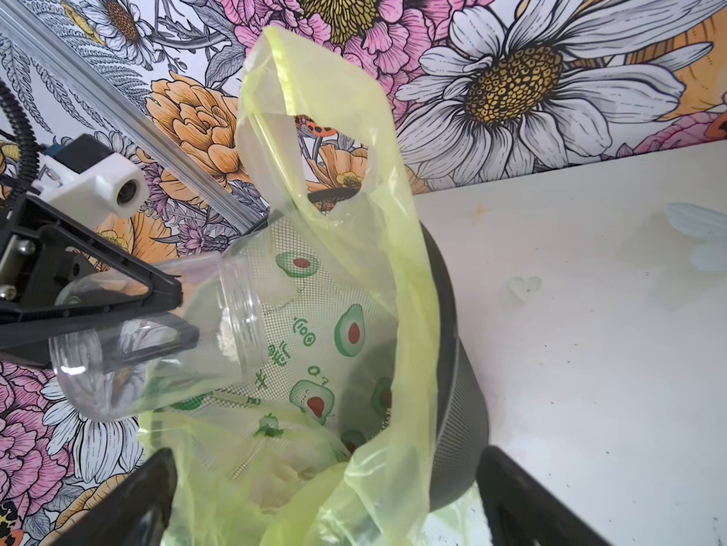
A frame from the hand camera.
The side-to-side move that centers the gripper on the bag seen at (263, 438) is 5.9 cm left.
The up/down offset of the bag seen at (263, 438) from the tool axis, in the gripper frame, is 15.1 cm down.
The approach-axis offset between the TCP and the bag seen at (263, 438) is 12.6 cm.
